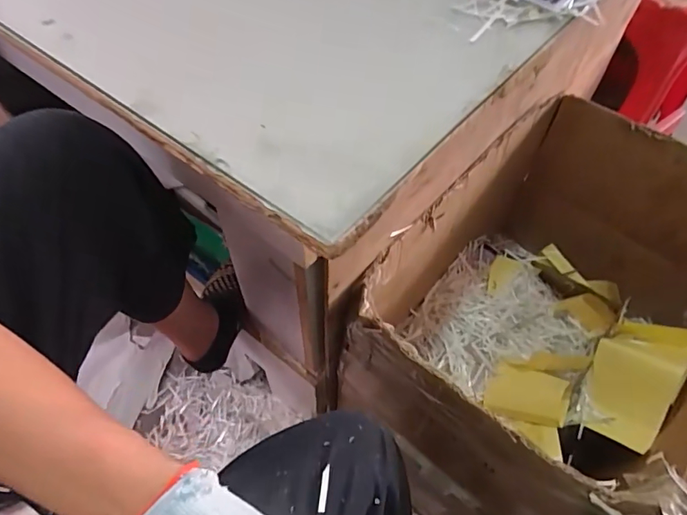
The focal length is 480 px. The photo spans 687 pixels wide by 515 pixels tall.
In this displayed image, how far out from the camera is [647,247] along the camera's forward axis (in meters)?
0.84

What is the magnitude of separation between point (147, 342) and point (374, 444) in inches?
32.79

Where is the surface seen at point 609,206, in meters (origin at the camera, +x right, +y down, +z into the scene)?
(0.482, -0.090, 0.858)

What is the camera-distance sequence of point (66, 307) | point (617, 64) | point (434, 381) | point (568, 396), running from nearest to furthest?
point (66, 307) < point (434, 381) < point (568, 396) < point (617, 64)

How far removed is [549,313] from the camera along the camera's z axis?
0.84 m

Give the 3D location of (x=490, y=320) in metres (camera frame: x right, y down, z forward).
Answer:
(0.253, 0.109, 0.815)

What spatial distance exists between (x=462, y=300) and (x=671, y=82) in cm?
95.7

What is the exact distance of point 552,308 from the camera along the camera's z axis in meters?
0.85

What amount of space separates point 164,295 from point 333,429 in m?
0.23

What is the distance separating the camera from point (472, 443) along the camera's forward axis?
20.88 inches

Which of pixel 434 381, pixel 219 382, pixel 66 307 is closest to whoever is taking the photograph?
pixel 66 307

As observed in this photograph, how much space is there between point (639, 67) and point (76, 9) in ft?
4.36

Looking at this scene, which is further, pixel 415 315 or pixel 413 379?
pixel 415 315

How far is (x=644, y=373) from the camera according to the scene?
2.283ft

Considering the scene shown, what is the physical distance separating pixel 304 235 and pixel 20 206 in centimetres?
23.0

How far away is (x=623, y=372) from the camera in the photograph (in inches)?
28.37

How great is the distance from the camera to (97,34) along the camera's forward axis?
3.508 feet

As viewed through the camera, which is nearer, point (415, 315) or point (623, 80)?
point (415, 315)

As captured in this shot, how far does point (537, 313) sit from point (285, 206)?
657 mm

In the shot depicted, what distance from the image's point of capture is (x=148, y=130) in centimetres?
37.4

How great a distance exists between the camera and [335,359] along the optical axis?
0.68 metres

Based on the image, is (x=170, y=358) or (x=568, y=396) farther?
(x=170, y=358)

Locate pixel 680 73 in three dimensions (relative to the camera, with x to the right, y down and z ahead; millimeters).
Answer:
(896, -486, 1269)
